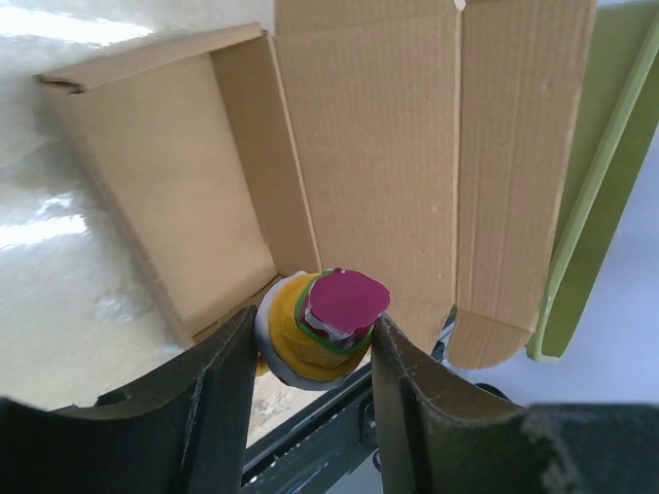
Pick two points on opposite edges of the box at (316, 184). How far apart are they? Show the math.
Physical size ~ 23.3 cm
Edge pixels: (96, 184), (562, 184)
Size in pixels = 562 - 96 = 466 px
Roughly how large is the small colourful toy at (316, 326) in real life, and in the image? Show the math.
Physical size ~ 3.9 cm
Edge pixels: (297, 387), (335, 269)
Size in pixels = sqrt((335 - 297)**2 + (387 - 269)**2) = 124 px
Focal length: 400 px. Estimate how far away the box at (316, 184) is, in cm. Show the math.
Distance = focal length * physical size / size in pixels = 400 * 23.3 / 466 = 20.0 cm
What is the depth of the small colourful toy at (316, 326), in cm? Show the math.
Distance = focal length * physical size / size in pixels = 400 * 3.9 / 124 = 12.6 cm
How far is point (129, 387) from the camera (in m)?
0.078
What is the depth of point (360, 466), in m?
0.554
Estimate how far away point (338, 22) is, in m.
0.185
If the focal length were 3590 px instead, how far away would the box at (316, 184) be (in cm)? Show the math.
Distance = focal length * physical size / size in pixels = 3590 * 23.3 / 466 = 179.5 cm
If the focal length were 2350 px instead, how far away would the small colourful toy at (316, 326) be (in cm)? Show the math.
Distance = focal length * physical size / size in pixels = 2350 * 3.9 / 124 = 73.9 cm
